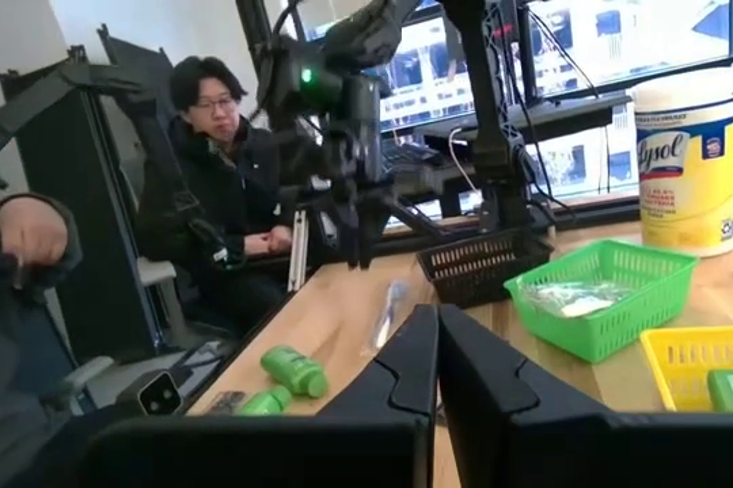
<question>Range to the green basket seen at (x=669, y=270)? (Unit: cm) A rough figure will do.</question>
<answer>44 centimeters</answer>
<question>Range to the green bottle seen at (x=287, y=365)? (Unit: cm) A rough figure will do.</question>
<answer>45 centimeters</answer>
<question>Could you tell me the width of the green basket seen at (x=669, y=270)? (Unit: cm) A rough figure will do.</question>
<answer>17 centimeters</answer>
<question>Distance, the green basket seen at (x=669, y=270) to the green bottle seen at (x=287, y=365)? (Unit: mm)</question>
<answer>396 millimeters</answer>
